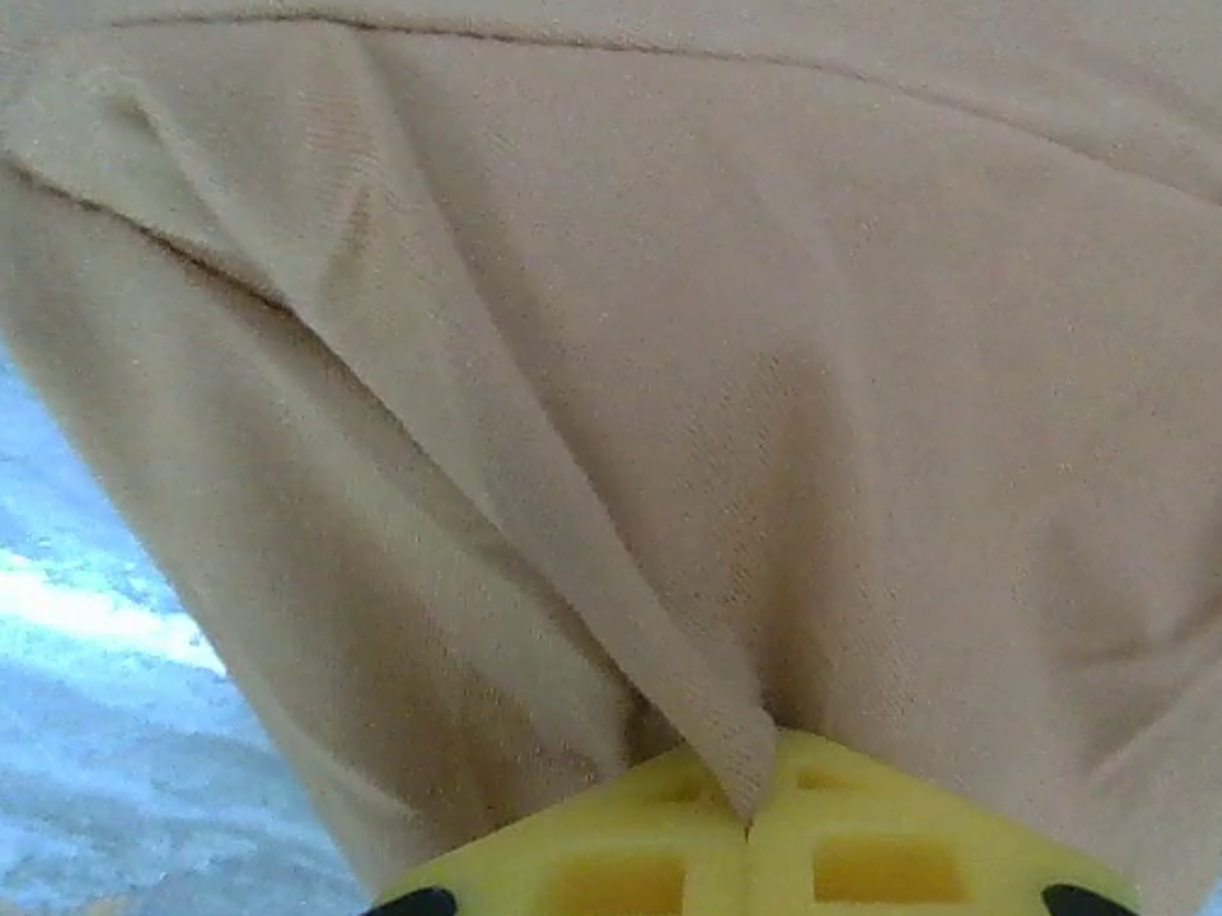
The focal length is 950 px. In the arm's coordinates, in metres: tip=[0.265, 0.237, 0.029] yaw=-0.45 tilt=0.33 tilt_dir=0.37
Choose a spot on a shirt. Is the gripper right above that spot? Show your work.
Shirt: pixel (880, 329)
Spot straight below the gripper: (729, 743)
Offset right in the picture ≈ 0.018 m
Offset up in the picture ≈ 0.043 m
Picture right, in the arm's axes = (cos(yaw), sin(yaw)) = (cos(-0.45), sin(-0.45)) = (0.900, -0.435)
Picture up, in the arm's axes = (-sin(yaw), cos(yaw)) = (0.435, 0.900)
Move = offset right × picture right + offset up × picture up = 0.018 × (0.900, -0.435) + 0.043 × (0.435, 0.900) = (0.035, 0.031) m
New position = tip + move = (0.265, 0.237) + (0.035, 0.031) = (0.300, 0.268) m
Distance to move = √(0.035² + 0.031²) = 0.047 m
Lined up (within 0.02 m)? 0.047 ≥ 0.02, so no
